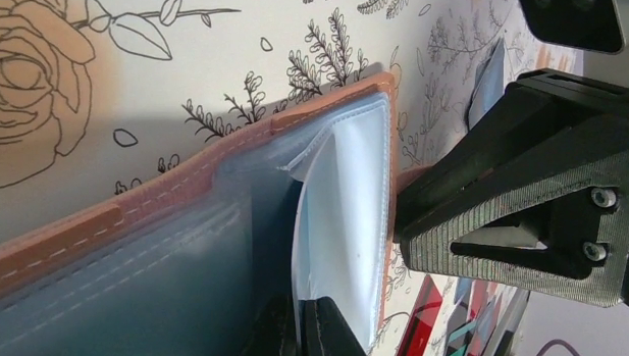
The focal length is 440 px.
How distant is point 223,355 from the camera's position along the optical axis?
0.100 meters

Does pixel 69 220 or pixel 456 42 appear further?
pixel 456 42

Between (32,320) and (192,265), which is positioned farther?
(192,265)

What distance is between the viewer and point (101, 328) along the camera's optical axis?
72mm

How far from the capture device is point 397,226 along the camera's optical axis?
16.5cm

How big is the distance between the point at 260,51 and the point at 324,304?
53 millimetres

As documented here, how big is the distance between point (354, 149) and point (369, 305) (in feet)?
0.200

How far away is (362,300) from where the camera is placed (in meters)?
0.150

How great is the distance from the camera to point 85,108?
0.063 metres

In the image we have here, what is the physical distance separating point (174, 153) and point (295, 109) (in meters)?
0.036

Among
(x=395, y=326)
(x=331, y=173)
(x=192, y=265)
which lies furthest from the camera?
(x=395, y=326)

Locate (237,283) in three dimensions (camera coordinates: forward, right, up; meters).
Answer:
(0.098, -0.017, -0.023)

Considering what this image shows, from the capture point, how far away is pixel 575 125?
0.163 meters

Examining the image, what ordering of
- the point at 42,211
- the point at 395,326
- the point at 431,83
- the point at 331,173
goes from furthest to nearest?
the point at 395,326 → the point at 431,83 → the point at 331,173 → the point at 42,211

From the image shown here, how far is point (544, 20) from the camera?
161 mm

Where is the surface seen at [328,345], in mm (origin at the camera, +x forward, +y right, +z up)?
(70, 2, -26)

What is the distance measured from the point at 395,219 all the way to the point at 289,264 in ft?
0.207

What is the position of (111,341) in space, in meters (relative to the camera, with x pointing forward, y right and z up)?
(0.075, -0.035, -0.028)

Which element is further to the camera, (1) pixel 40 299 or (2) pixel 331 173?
(2) pixel 331 173

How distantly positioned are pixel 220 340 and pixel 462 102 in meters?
0.172

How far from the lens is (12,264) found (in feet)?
0.194

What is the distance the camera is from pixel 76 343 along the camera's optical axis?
6.9 centimetres

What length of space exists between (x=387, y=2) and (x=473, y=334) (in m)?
0.344
